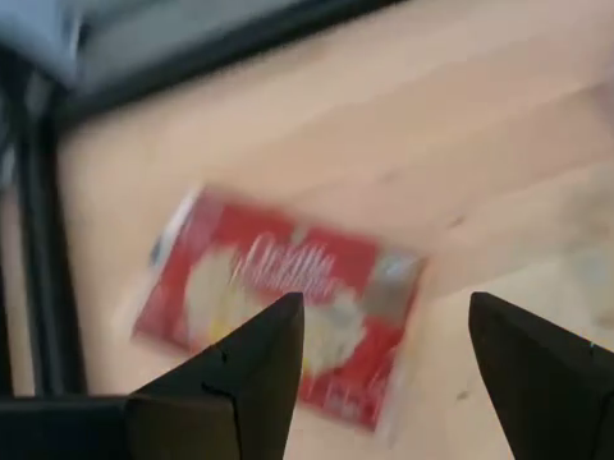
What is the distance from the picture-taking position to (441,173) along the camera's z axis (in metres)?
0.26

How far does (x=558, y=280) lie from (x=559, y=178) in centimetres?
6.3

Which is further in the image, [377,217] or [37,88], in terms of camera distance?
[37,88]

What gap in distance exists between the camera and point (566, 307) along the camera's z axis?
21.9 centimetres

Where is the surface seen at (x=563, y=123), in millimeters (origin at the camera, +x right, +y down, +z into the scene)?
(161, -67, 245)

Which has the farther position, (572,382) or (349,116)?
(349,116)

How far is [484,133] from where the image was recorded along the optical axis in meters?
0.26

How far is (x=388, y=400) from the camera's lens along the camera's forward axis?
22.3cm

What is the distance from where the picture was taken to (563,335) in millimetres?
74

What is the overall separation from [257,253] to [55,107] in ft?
0.68

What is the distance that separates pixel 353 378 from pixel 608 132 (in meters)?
0.21

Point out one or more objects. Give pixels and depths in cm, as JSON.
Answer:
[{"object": "flat red food packet", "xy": [342, 317], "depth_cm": 23.6}]

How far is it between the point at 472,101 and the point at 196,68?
0.643 ft

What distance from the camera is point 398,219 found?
0.829 ft

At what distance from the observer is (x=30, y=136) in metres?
0.32

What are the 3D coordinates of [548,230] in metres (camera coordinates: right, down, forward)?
(0.143, 0.000, 0.232)

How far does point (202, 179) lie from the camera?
29.2 centimetres

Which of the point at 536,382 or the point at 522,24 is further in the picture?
the point at 522,24
